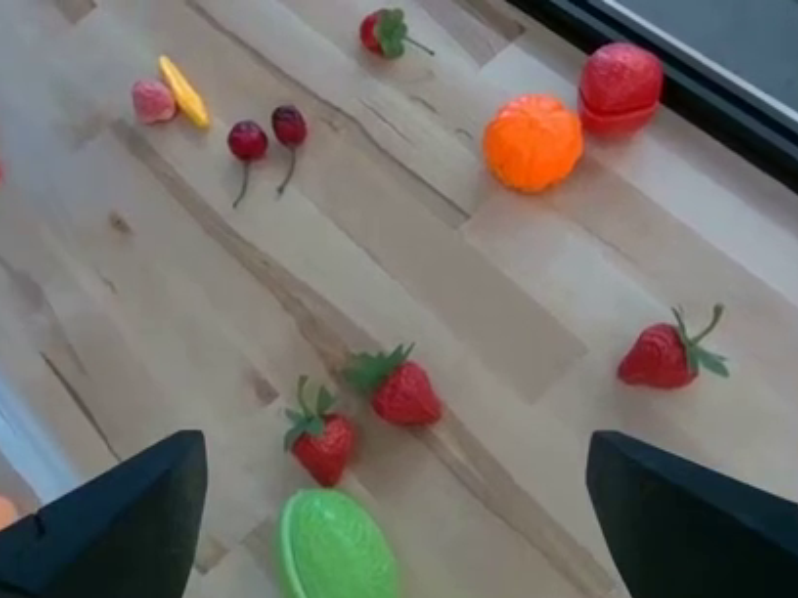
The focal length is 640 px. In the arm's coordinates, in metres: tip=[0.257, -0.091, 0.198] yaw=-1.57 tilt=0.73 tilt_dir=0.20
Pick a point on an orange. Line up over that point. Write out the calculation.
Orange: at (532, 143)
Spot straight below the gripper: (452, 539)
Error right in the picture ≈ 0.052 m
Error up in the picture ≈ 0.195 m
Picture right, in the arm's axes = (cos(yaw), sin(yaw)) = (cos(-1.57), sin(-1.57)) = (0.001, -1.000)
Picture up, in the arm's axes = (-sin(yaw), cos(yaw)) = (1.000, 0.001)
Move = error right × picture right + error up × picture up = 0.052 × (0.001, -1.000) + 0.195 × (1.000, 0.001) = (0.195, -0.052) m
New position = tip + move = (0.257, -0.091) + (0.195, -0.052) = (0.452, -0.143) m
Length of the move = √(0.195² + (-0.052)²) = 0.202 m
Already lined up (within 0.02 m)? 0.202 ≥ 0.02, so no
